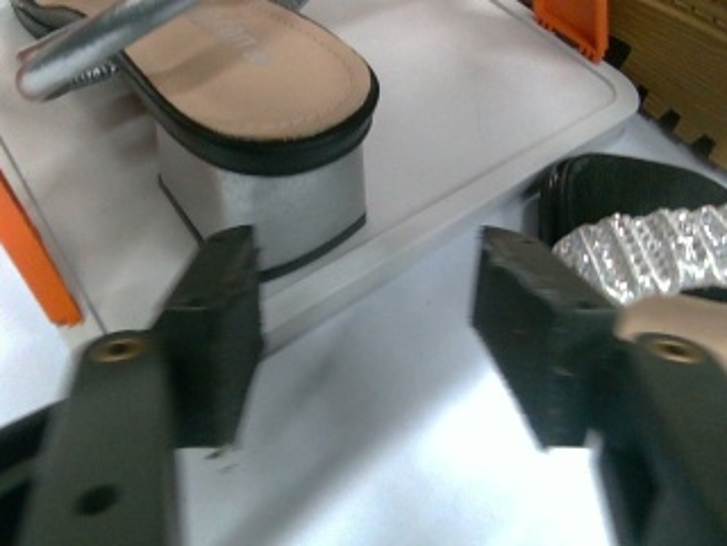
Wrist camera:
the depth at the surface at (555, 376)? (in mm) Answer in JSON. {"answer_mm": 79}
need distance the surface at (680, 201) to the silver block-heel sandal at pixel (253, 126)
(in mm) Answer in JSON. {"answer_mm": 145}
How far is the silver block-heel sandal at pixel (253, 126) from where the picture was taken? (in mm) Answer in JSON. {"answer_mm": 105}
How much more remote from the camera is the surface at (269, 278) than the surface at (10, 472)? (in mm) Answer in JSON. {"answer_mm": 80}
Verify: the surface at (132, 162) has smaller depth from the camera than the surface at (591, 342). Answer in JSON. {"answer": false}
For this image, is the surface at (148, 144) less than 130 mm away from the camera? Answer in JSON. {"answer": false}
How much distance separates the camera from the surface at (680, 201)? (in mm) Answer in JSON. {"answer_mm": 170}
